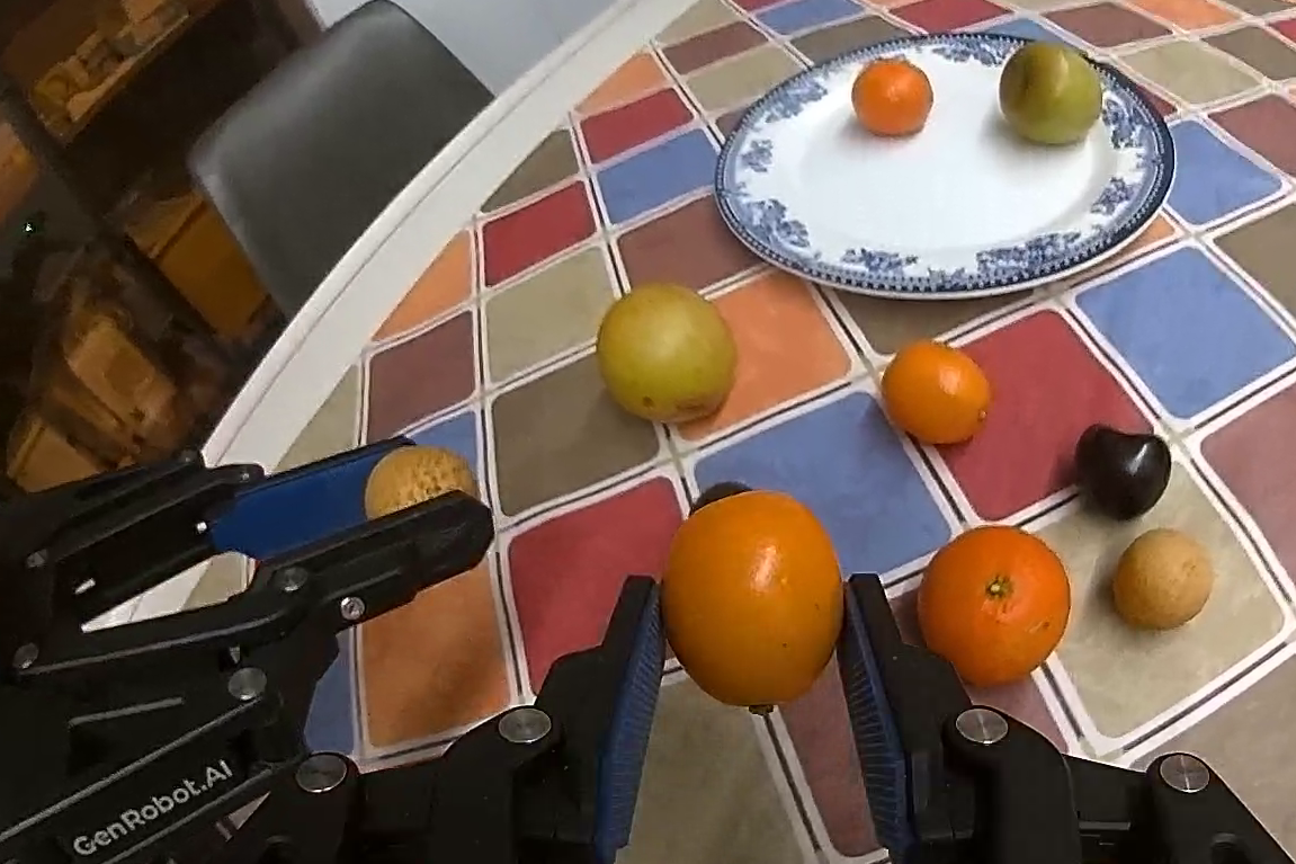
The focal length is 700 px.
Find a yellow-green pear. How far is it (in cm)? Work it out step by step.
Pixel: (668, 352)
Edge pixels: (596, 354), (738, 354)
Size in pixels = 738 - 596 = 142 px
Real size ≈ 4.8 cm
Distance from the camera = focal length * real size / size in pixels = 700 * 4.8 / 142 = 23.7 cm
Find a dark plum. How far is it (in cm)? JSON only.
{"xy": [1124, 470], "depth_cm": 17.2}
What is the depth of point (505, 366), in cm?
30.4
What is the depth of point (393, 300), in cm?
37.3
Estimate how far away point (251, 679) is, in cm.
7.8
